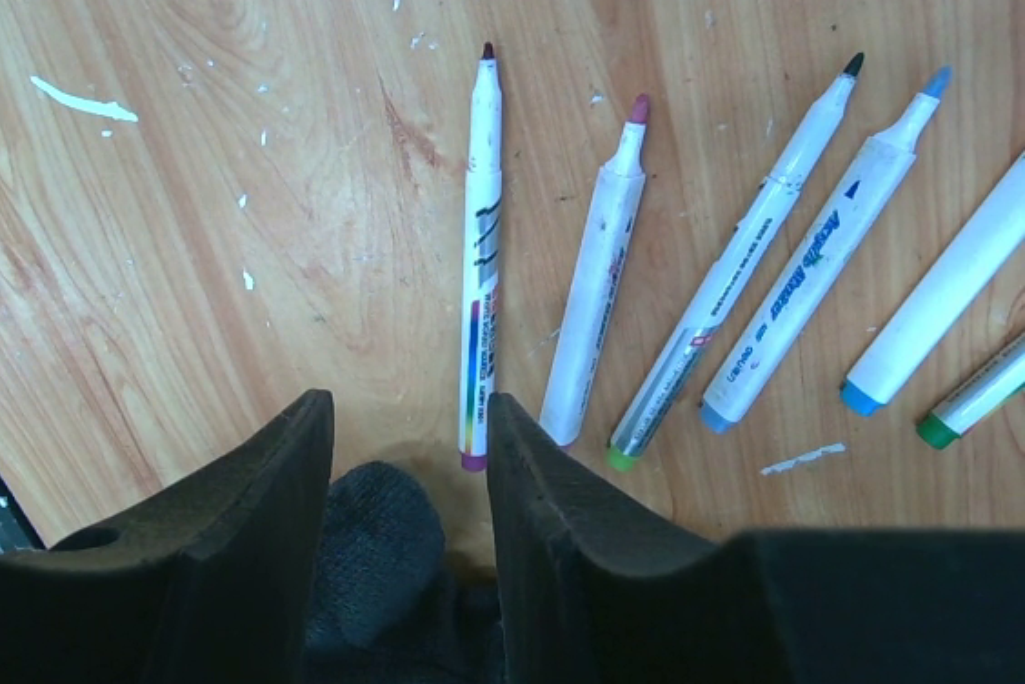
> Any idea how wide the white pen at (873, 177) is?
about 12 millimeters
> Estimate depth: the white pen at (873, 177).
about 179 millimeters
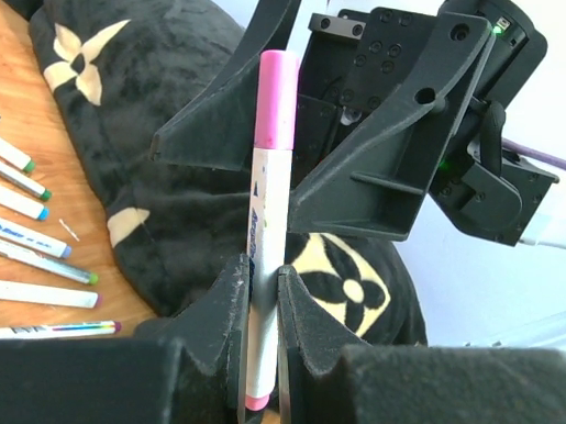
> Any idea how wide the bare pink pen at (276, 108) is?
about 13 millimeters
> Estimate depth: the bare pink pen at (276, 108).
about 128 millimeters
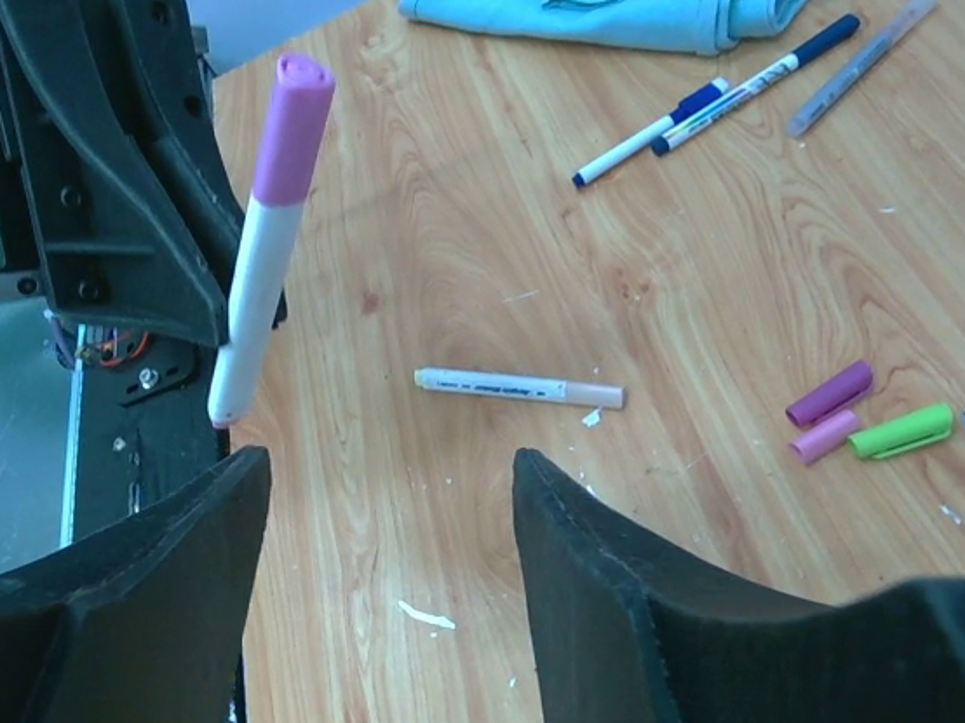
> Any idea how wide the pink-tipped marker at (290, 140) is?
about 12 millimeters
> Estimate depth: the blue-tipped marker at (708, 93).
about 426 millimeters
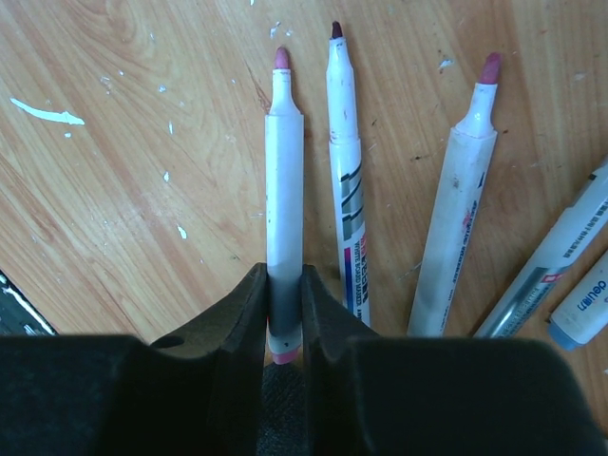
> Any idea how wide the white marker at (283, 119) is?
about 12 millimeters
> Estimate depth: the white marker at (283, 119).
about 116 millimeters
